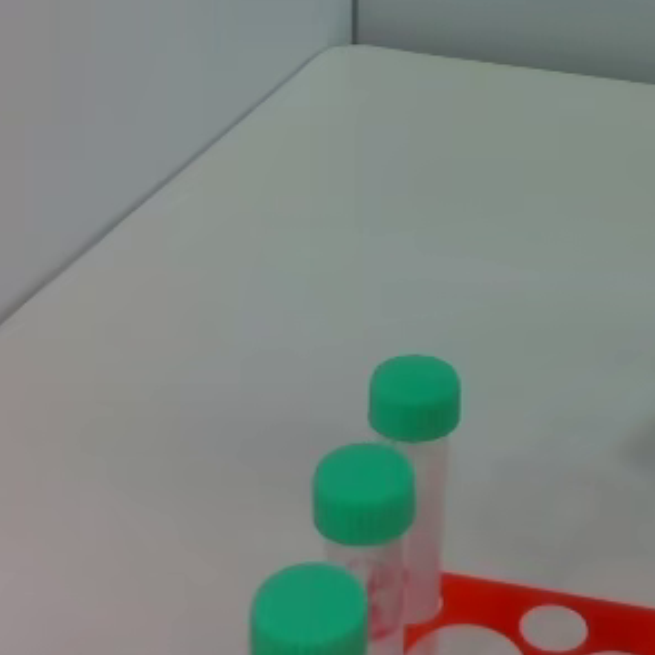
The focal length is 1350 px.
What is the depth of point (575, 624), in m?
0.336
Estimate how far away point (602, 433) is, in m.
0.489
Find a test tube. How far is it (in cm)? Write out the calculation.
Location: (308, 611)
Opposite edges: (250, 629), (366, 629)
Size in pixels = 366 − 250 = 116 px
Real size ≈ 2.0 cm
Depth = focal length × real size / size in pixels = 1350 × 2.0 / 116 = 23.3 cm
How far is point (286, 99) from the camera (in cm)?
74.4
